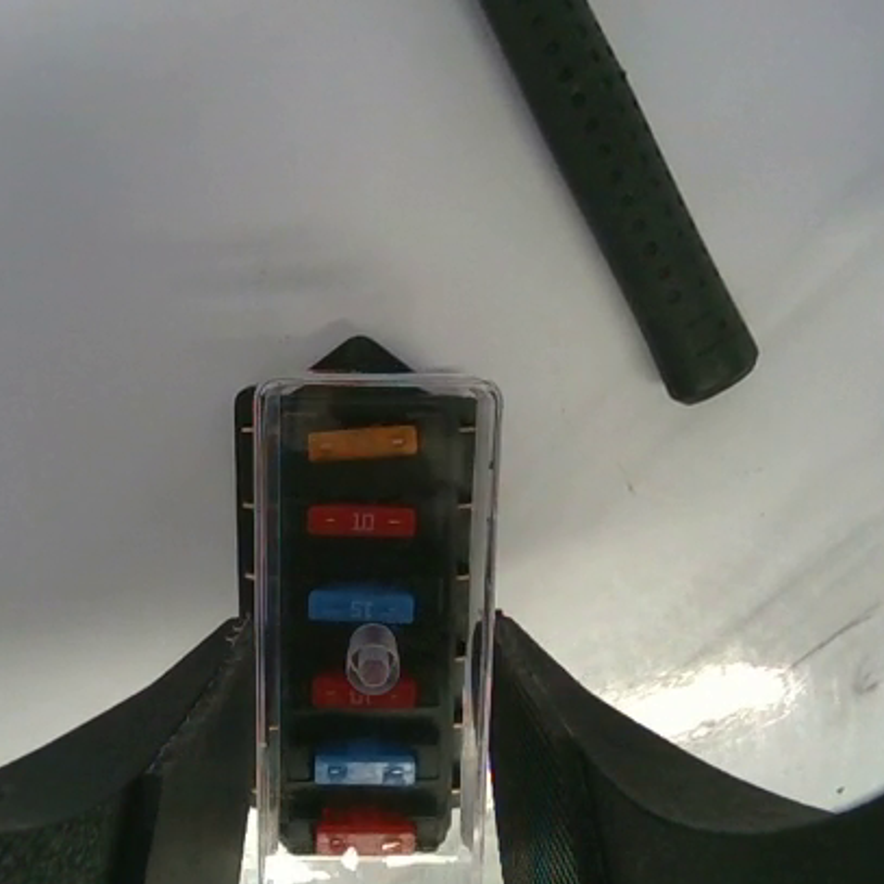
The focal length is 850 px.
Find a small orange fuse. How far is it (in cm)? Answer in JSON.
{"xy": [357, 444], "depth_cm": 14.5}
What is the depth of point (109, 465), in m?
0.18
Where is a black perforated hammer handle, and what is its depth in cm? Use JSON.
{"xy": [583, 103], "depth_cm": 16.0}
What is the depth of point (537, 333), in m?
0.18
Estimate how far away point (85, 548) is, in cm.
18.7
